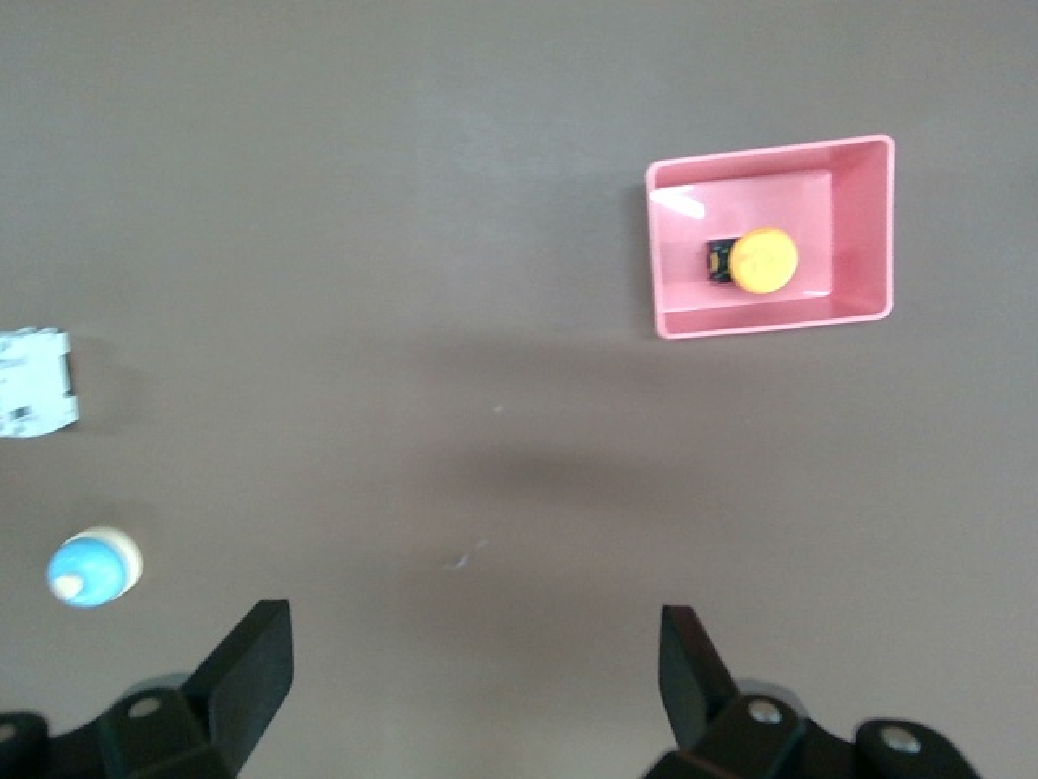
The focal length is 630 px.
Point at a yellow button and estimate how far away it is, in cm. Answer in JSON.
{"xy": [763, 260], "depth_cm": 37.5}
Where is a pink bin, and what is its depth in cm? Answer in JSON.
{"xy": [827, 190], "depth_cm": 44.0}
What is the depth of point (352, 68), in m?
0.444
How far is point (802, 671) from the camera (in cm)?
52.3
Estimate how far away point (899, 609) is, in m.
0.506
